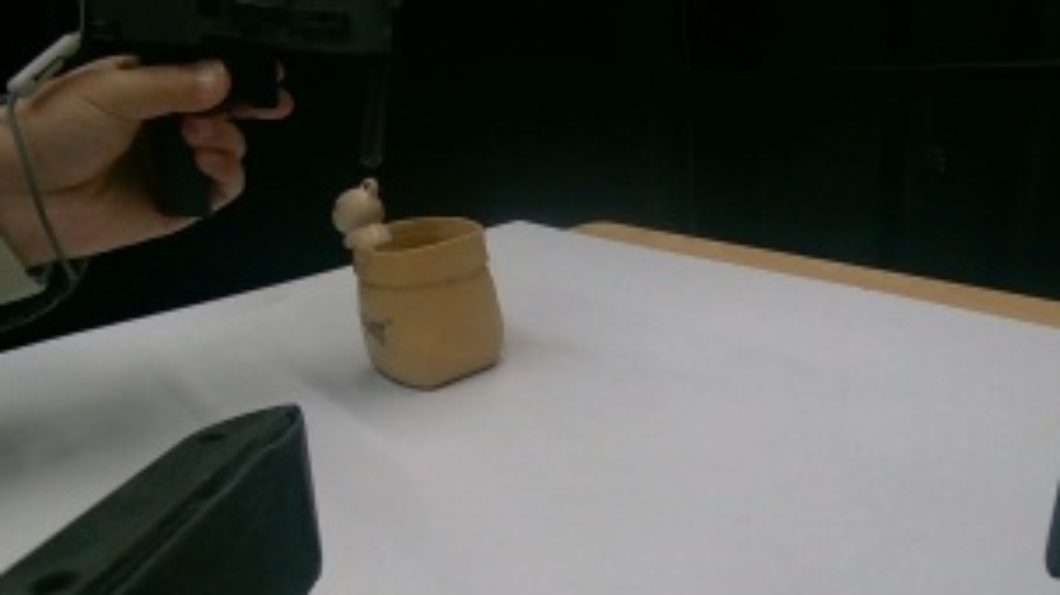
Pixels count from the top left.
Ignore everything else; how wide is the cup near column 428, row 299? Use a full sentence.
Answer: The width across the cup near column 428, row 299 works out to 7.0 centimetres.
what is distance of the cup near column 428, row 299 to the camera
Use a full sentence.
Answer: The distance from the camera to the cup near column 428, row 299 is 38.9 centimetres.
